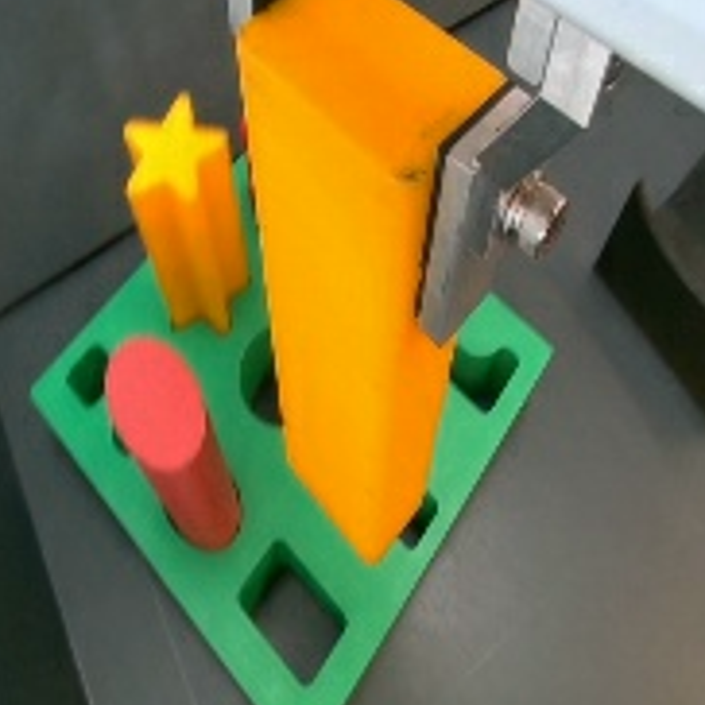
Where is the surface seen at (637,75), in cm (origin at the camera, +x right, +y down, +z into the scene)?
(24.8, -18.1, 53.5)

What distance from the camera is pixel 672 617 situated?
1.231ft

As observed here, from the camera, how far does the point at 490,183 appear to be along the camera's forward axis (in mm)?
106

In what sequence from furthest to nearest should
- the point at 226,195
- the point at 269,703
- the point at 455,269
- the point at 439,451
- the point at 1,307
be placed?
the point at 1,307 > the point at 439,451 > the point at 226,195 > the point at 269,703 > the point at 455,269

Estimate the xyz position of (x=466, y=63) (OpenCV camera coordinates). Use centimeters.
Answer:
(2.3, -4.4, 12.4)

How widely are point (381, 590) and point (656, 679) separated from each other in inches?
6.78

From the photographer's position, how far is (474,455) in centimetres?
35.5

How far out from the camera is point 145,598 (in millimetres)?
368

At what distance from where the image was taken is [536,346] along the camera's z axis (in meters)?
0.382

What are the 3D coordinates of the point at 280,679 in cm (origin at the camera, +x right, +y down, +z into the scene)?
(-3.7, 12.5, 30.9)

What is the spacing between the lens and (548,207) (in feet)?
0.349

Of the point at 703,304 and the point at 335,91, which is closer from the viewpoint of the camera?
the point at 335,91

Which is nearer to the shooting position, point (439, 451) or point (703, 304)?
point (439, 451)

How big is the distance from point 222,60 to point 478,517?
12.44 inches

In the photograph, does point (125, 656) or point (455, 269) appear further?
point (125, 656)

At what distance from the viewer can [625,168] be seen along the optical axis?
1.631ft

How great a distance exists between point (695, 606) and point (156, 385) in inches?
13.12

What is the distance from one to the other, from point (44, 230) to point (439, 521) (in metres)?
0.320

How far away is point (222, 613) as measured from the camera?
1.046 feet

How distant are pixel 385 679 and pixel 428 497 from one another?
84 mm

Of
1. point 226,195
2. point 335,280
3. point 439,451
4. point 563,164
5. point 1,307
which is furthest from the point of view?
point 563,164

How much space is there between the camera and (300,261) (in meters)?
0.154

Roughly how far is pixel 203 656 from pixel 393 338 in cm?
27.5
